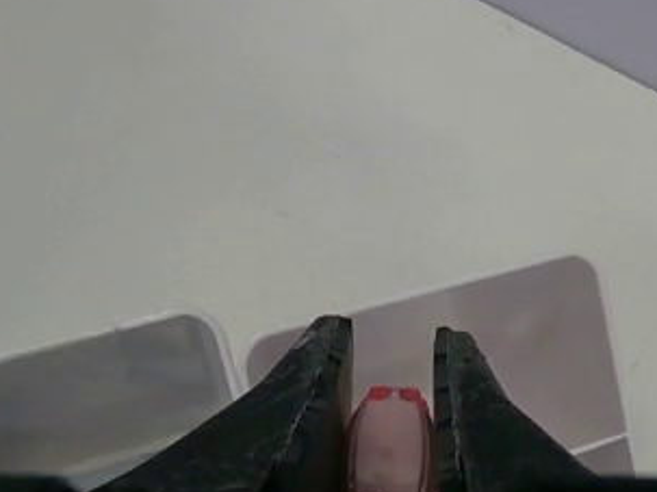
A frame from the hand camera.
How far is it from the spot at pixel (445, 265) over to the spot at pixel (473, 402), in inches?
Answer: That's roughly 9.9 inches.
farther from camera: the spot at pixel (421, 458) or the spot at pixel (426, 135)?
Answer: The spot at pixel (426, 135) lies farther out.
Tell me how far into the scene the spot at pixel (445, 265) sits, measured from the camera. [inches]
Answer: Roughly 13.9 inches from the viewpoint.
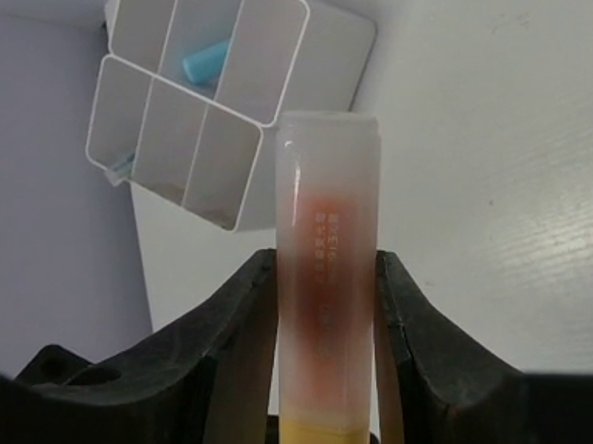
How far is it from the spot at pixel (359, 359) over to the spot at pixel (313, 347), in inches?
Answer: That's roughly 0.5 inches.
farther from camera: the spot at pixel (359, 359) or the spot at pixel (167, 351)?
Answer: The spot at pixel (359, 359) lies farther out.
Tell me how far into the scene the spot at pixel (538, 413) sits, measured from the camera. [inches]
Answer: Roughly 1.3 inches from the viewpoint.
